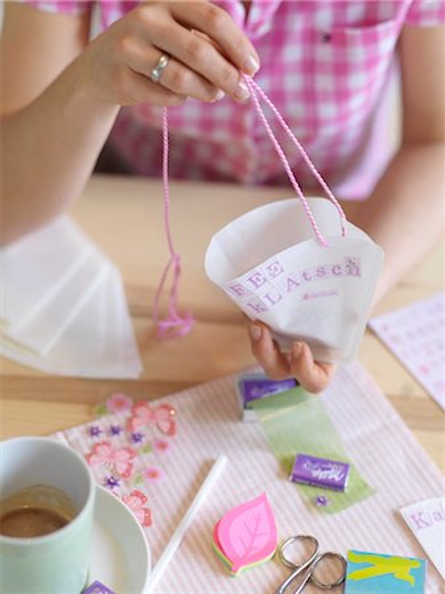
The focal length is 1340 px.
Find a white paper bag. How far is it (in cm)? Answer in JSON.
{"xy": [299, 275], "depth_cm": 97.5}
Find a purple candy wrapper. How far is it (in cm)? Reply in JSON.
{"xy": [320, 473], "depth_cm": 101.1}
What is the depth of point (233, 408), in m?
1.07
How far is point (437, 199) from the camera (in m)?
1.22
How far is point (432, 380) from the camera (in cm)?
109.7
